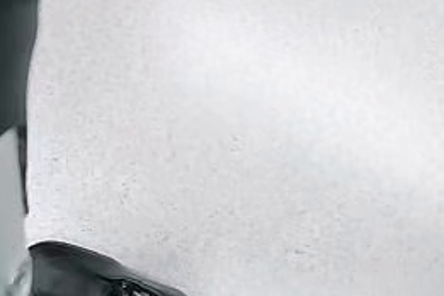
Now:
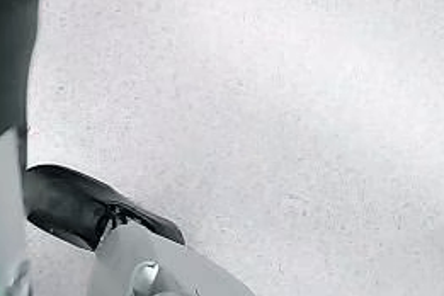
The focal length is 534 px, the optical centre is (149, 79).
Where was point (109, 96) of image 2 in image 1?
[104, 163]
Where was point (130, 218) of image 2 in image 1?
[137, 293]
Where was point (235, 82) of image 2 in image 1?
[230, 138]
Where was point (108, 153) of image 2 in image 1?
[107, 224]
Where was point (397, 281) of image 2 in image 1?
out of view
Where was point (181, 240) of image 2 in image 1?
out of view
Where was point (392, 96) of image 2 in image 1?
[384, 140]
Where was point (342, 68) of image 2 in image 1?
[333, 116]
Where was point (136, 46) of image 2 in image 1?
[128, 110]
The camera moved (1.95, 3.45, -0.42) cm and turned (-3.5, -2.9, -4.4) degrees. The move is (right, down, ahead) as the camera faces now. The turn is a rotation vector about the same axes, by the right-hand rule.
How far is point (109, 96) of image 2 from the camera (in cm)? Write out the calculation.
Same point in image 1: (104, 163)
Lens distortion: small
Corrected for the turn = (104, 163) rotated by (3.5, 2.9, 4.4) degrees = (126, 127)
Disparity in y = 127 − 96 = 31 px
Pixels from centre = 127 − 79 = 48 px
Depth = (focal length × move down − pixels from centre × move ahead) ÷ disparity = (534 × 3.45 − 48 × (-0.42)) ÷ 31 = (1842.3 − (-20.16)) ÷ 31 = 1862.46 ÷ 31 = 60.1 cm
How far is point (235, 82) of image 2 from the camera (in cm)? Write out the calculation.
Same point in image 1: (230, 138)
Lens distortion: small
Corrected for the turn = (230, 138) rotated by (3.5, 2.9, 4.4) degrees = (254, 113)
Disparity in y = 113 − 82 = 31 px
Pixels from centre = 113 − 79 = 34 px
Depth = (focal length × move down − pixels from centre × move ahead) ÷ disparity = (534 × 3.45 − 34 × (-0.42)) ÷ 31 = (1842.3 − (-14.28)) ÷ 31 = 1856.58 ÷ 31 = 59.9 cm
